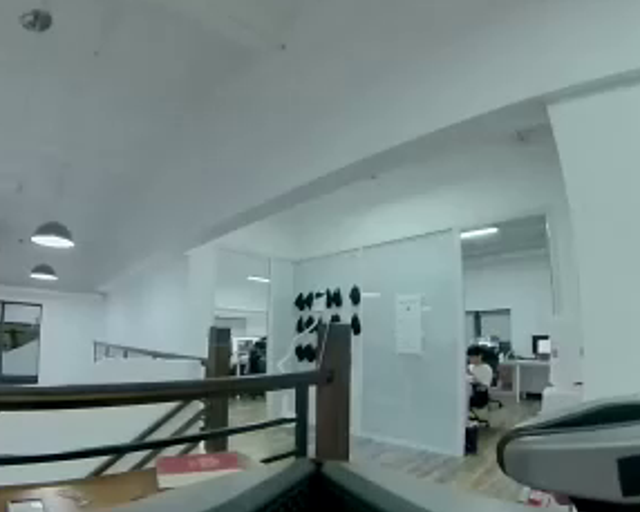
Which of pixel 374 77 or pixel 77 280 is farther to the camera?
pixel 77 280

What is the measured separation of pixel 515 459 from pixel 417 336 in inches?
142.04

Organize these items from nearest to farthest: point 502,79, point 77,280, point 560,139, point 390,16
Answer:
point 560,139
point 502,79
point 390,16
point 77,280

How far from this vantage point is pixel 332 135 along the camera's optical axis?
1962 mm

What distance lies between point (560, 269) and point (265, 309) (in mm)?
3577

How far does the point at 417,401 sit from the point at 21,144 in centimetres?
514.7

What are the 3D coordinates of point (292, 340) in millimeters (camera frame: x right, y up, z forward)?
(-399, -1207, 4684)

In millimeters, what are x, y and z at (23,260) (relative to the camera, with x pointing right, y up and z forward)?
(-4726, 76, 4394)

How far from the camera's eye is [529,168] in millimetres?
2974

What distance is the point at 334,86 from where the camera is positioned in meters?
2.011

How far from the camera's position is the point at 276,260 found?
4730 mm

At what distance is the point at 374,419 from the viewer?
11.917 ft

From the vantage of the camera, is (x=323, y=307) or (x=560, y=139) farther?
(x=323, y=307)

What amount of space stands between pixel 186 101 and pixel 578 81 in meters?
3.063

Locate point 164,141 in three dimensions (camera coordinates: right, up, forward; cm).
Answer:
(-168.1, 128.3, 348.3)

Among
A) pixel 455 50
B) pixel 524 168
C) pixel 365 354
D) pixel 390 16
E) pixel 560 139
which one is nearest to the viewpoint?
pixel 560 139

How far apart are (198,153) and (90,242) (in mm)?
2859

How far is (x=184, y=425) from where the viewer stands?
96.53 inches

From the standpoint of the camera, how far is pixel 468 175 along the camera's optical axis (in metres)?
3.369

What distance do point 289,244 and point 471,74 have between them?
3.693m

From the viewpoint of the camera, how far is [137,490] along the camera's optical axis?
2.474 feet

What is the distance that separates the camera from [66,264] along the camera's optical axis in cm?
444.9
